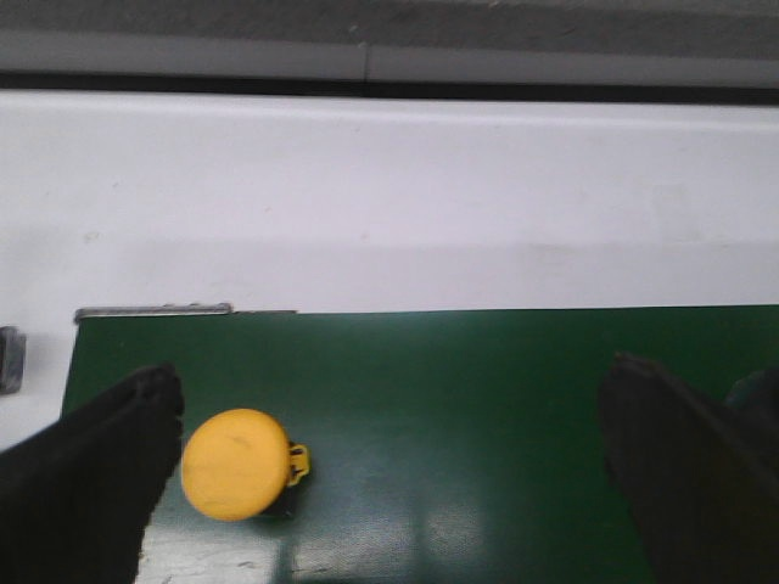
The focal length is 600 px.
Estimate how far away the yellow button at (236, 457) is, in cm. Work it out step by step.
Actual size ~ 3.9 cm
Edges: (236, 409), (236, 520)
Apparent size = 520 - 409 = 111 px
Distance = focal length * actual size / apparent size = 600 * 3.9 / 111 = 21.1 cm
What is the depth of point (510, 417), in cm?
29.5
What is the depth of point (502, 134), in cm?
45.2
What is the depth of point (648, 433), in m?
0.089
